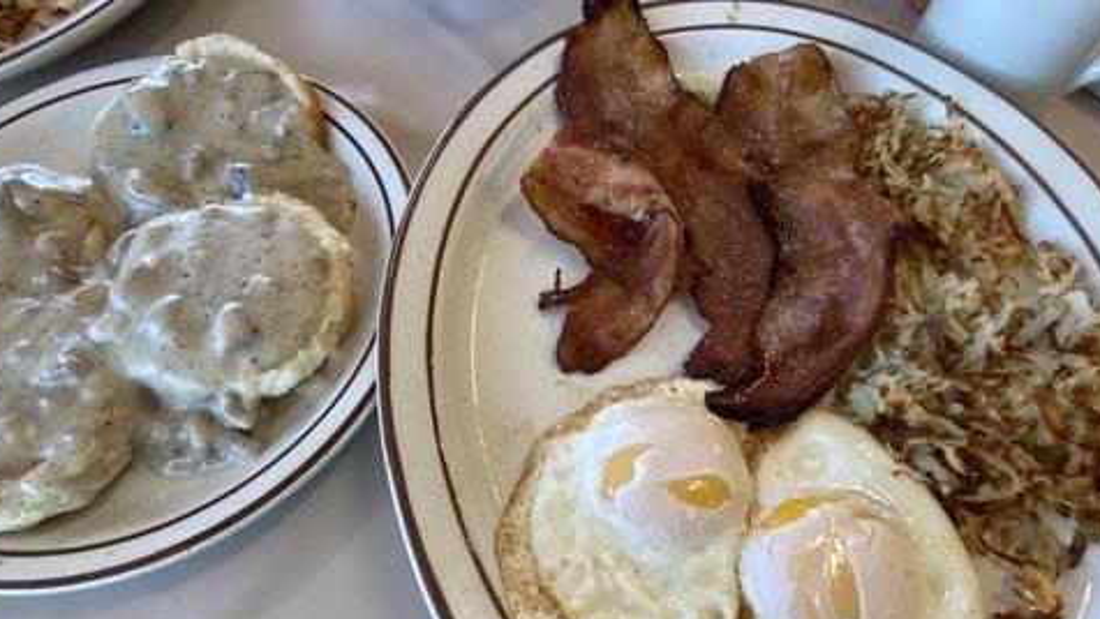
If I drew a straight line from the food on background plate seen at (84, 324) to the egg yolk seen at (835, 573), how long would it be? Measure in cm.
23.7
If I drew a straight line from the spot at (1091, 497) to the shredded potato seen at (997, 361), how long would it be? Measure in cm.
5.0
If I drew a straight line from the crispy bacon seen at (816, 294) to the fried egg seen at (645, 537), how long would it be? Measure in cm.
10.4
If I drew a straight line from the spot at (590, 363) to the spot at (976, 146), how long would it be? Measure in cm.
15.5
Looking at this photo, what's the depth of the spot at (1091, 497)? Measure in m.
0.319
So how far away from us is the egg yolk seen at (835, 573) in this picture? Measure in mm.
299
